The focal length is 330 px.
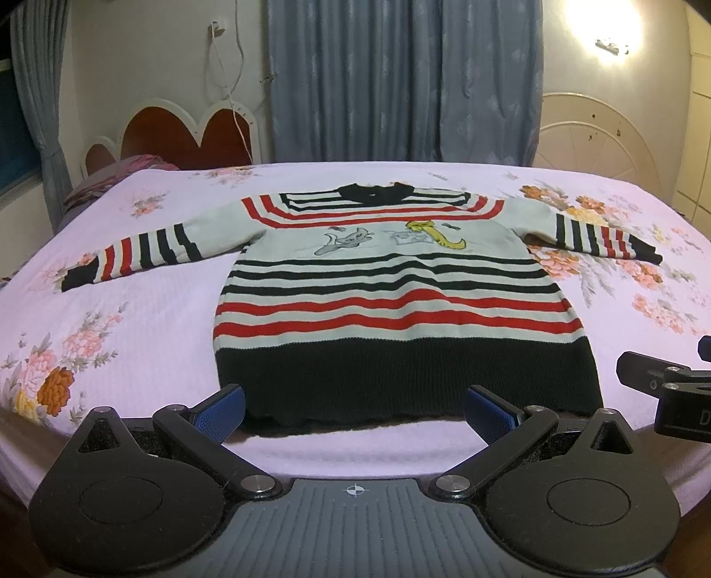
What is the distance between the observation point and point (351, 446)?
238 millimetres

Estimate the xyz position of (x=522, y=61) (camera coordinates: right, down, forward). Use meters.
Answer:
(0.952, -1.423, 1.325)

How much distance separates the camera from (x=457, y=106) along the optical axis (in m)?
1.519

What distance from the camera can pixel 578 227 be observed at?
0.542 meters

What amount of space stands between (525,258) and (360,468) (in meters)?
0.380

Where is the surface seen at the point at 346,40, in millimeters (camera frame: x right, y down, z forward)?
(-53, -1431, 1341)

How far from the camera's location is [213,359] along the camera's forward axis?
0.300 meters

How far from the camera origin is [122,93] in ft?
4.613

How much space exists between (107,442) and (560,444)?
135 millimetres

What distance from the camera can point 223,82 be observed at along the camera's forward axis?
1.489m

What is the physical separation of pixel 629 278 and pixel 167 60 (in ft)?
7.789

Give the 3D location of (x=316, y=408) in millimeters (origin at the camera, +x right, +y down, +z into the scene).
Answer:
(-32, 81, 259)

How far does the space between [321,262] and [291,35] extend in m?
1.693

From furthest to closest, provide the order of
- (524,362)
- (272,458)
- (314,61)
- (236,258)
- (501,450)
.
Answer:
(314,61)
(236,258)
(524,362)
(272,458)
(501,450)

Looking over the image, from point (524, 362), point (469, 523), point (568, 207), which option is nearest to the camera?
point (469, 523)

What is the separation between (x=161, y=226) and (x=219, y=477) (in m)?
0.619

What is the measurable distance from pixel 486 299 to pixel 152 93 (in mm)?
2239

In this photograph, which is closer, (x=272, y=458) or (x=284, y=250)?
(x=272, y=458)

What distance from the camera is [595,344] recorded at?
303 mm

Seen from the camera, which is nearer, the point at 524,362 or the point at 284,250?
the point at 524,362

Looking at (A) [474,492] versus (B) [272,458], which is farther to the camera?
(B) [272,458]

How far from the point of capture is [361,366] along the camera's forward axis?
0.956 feet

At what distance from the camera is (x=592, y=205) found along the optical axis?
2.130 ft
